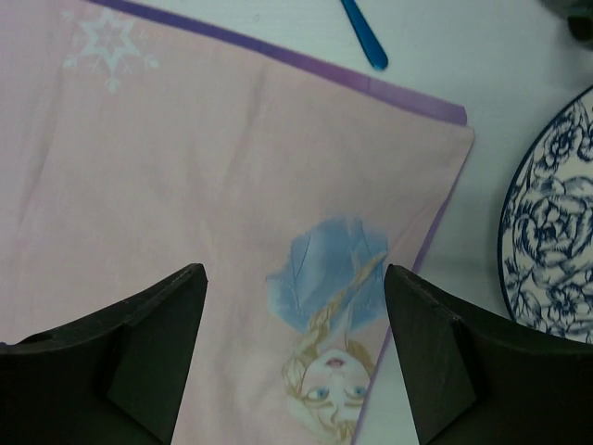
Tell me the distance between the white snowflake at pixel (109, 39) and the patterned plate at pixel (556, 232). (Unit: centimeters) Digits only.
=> 31.5
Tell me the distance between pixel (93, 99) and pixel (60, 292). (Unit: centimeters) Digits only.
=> 14.1
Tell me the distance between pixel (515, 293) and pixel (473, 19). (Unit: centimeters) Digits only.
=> 16.7
